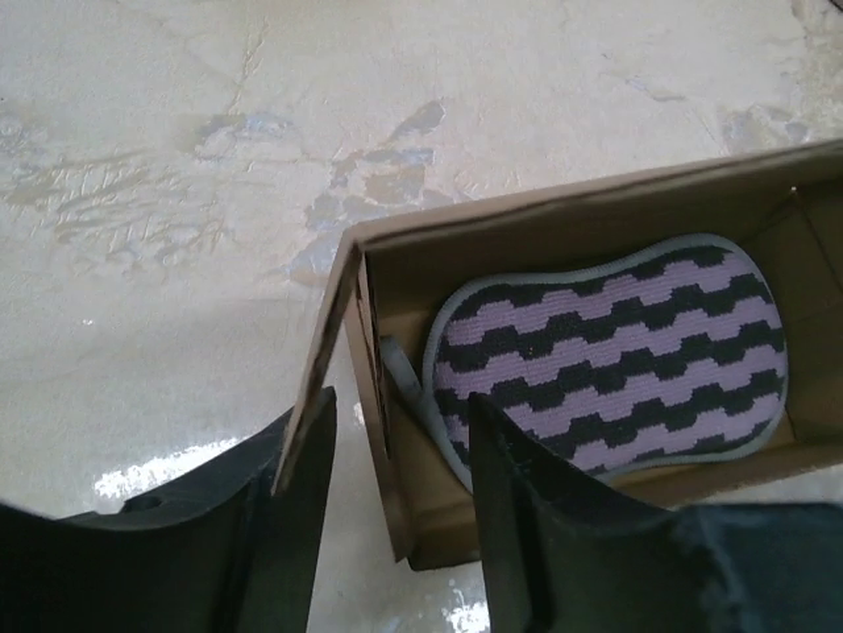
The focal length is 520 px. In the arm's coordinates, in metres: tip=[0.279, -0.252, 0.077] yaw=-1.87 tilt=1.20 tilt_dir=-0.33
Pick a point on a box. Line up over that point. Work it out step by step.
Box: pixel (777, 201)
Where the gripper would land: (398, 434)
Error right in the picture ≈ 0.147 m
Error up in the picture ≈ 0.084 m
Picture right, in the arm's axes = (cos(yaw), sin(yaw)) = (cos(-1.87), sin(-1.87)) = (-0.295, -0.956)
Picture up, in the arm's axes = (-sin(yaw), cos(yaw)) = (0.956, -0.295)
Move = error right · picture right + error up · picture up = 0.147 · (-0.295, -0.956) + 0.084 · (0.956, -0.295) = (0.037, -0.165) m
Goal = tip + move = (0.279, -0.252) + (0.037, -0.165) = (0.316, -0.417) m
Length of the move = √(0.037² + (-0.165)²) = 0.169 m
Lined up already (within 0.02 m)? 0.169 ≥ 0.02, so no
